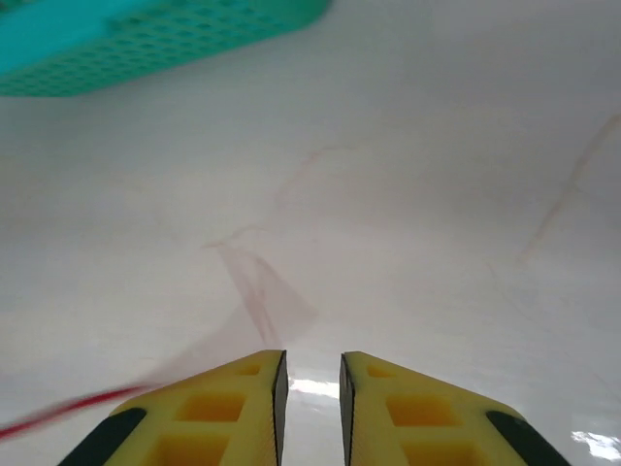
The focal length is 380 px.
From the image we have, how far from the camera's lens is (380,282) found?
0.178m

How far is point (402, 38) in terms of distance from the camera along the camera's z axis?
168 millimetres

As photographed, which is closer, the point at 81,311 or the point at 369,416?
the point at 369,416

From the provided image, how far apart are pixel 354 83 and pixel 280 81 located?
0.129 ft

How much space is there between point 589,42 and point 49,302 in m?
0.352

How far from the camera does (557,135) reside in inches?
5.75

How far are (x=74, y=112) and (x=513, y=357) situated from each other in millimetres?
298

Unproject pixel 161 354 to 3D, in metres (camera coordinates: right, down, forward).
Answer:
(-0.092, 0.076, 0.237)

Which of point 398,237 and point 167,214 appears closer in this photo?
point 398,237

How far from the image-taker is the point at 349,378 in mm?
80

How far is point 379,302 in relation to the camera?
0.586 feet

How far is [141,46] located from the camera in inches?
6.55

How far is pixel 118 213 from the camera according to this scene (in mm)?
246

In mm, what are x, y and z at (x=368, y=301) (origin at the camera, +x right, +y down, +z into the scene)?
(28, 32, 181)

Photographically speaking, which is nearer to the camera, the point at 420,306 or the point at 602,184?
the point at 602,184

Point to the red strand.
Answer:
(58, 414)

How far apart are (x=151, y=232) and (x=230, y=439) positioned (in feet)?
0.655

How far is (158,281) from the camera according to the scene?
0.235 meters
